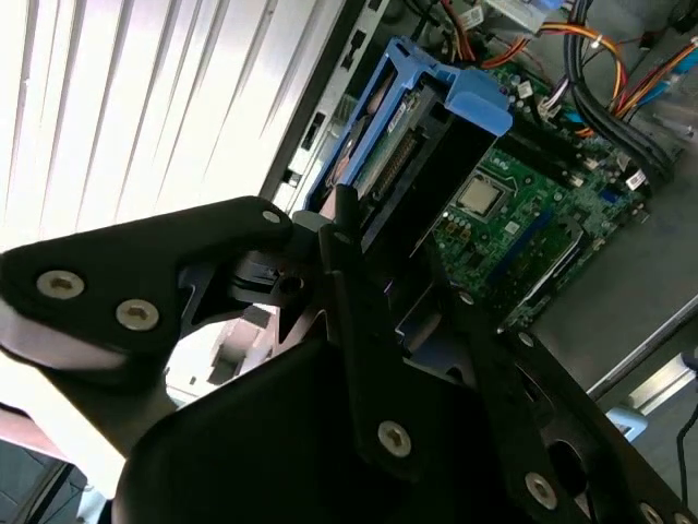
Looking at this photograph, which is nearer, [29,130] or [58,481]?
[29,130]

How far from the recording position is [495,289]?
47.9cm

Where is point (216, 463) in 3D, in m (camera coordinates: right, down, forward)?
(-0.018, 0.028, 0.058)

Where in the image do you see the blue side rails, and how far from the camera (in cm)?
(474, 103), 11.7 cm

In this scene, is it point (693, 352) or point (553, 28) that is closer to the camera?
point (553, 28)

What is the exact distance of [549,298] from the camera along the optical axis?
1.690ft

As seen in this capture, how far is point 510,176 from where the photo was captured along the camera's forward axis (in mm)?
441

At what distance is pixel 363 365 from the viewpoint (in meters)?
0.077

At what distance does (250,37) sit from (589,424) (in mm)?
422

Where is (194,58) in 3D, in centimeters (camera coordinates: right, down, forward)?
(-14.9, -19.5, 41.5)

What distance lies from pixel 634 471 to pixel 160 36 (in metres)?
0.473

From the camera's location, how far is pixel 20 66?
425 millimetres

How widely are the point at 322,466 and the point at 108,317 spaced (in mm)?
40

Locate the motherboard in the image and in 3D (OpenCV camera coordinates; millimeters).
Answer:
(513, 207), at (176, -55, 459)

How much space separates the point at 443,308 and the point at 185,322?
6.6 centimetres

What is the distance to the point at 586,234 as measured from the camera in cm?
40.3

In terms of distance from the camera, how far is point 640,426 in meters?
0.600

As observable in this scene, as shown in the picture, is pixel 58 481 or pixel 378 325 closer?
pixel 378 325

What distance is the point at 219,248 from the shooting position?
94 mm
